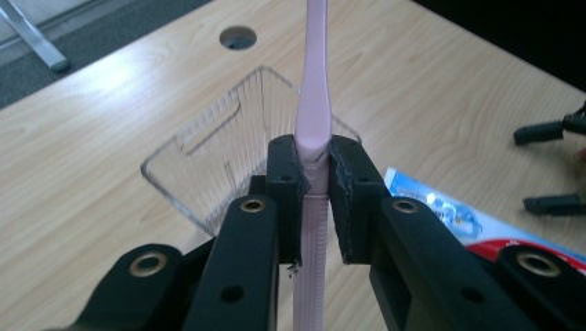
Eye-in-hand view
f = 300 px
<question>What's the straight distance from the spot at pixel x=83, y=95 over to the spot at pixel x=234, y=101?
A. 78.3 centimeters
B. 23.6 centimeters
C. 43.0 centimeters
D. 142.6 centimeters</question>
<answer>B</answer>
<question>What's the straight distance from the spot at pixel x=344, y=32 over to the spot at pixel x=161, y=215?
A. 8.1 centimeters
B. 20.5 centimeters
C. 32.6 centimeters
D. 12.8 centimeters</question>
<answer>C</answer>
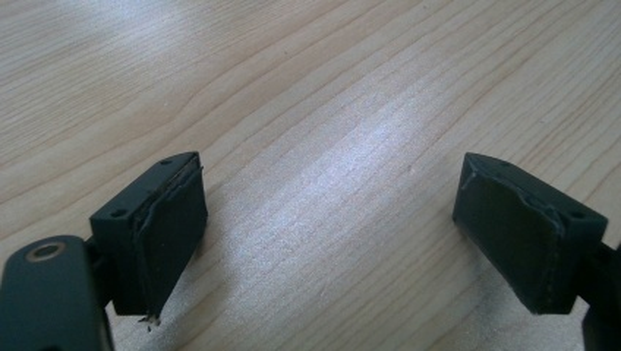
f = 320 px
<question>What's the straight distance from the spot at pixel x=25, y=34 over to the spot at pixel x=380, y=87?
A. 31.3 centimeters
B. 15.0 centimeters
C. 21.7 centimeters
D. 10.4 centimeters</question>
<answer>B</answer>
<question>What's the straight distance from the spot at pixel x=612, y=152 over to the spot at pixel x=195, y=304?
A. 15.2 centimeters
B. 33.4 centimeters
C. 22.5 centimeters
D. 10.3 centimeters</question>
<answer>A</answer>
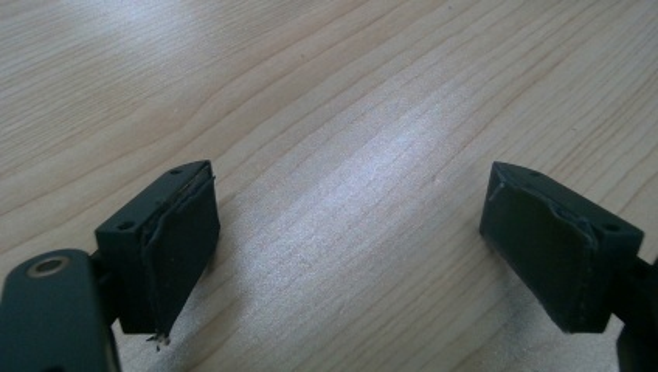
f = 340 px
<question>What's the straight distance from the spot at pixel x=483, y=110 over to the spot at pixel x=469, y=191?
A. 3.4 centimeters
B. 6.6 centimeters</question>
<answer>A</answer>
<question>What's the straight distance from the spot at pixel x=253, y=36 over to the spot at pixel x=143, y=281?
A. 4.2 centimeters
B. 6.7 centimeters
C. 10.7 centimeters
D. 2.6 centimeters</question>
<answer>C</answer>
